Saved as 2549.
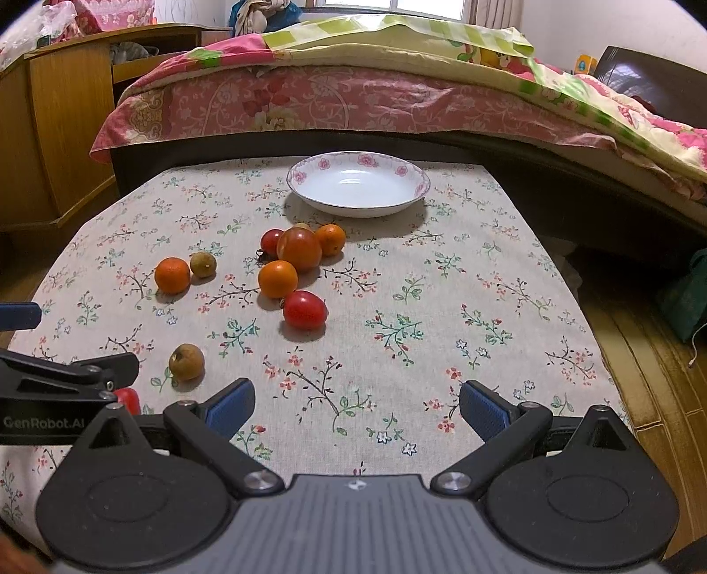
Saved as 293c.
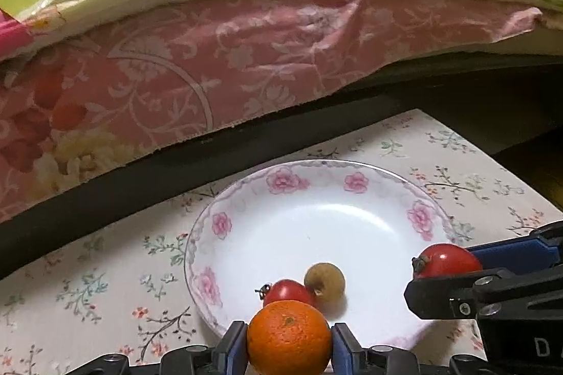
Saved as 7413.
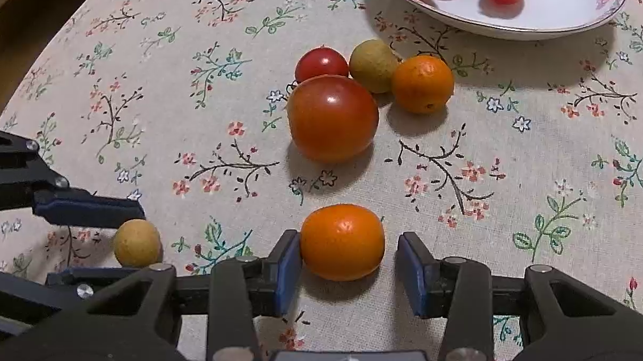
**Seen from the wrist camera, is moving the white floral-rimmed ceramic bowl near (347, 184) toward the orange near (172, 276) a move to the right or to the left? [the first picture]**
Left

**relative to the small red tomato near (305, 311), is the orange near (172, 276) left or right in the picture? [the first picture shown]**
Left

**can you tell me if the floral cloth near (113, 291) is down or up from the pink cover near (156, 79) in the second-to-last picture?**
Down

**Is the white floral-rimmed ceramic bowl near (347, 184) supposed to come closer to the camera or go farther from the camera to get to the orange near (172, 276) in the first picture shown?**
Closer

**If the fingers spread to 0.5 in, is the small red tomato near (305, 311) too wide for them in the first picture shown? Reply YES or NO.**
YES

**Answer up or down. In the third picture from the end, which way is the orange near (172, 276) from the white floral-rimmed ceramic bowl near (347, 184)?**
Down

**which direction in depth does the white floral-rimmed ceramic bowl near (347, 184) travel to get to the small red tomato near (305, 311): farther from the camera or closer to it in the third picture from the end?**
Closer

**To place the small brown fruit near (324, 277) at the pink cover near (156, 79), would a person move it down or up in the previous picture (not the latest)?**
Up

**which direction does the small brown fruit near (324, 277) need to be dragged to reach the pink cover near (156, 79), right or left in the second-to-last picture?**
Left

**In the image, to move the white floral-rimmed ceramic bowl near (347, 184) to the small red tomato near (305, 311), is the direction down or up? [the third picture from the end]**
Down

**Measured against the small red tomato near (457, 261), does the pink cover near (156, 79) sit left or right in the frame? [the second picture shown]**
Left

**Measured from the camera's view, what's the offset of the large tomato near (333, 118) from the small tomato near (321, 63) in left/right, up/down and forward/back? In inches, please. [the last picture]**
Right: 0.3 in / down: 1.2 in / back: 1.3 in

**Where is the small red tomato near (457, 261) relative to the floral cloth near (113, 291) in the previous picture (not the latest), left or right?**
Right

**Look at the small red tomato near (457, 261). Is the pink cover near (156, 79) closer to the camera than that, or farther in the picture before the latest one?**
Farther

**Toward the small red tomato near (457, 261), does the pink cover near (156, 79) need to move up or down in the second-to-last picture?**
Down

